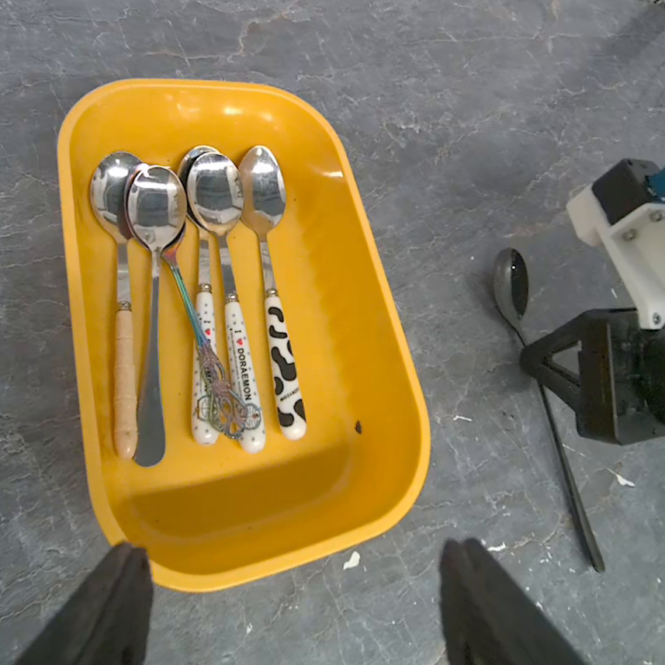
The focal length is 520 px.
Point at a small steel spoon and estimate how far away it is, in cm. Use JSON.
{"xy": [156, 195], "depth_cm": 31.6}
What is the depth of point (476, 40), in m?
0.542
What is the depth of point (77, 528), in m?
0.257
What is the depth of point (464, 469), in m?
0.340
